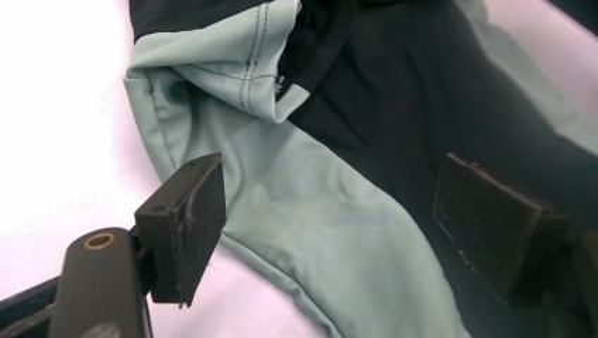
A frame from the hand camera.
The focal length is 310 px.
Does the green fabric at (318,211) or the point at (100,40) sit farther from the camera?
the point at (100,40)
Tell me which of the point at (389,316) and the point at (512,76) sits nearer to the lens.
the point at (389,316)
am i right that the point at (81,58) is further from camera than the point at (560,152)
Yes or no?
no
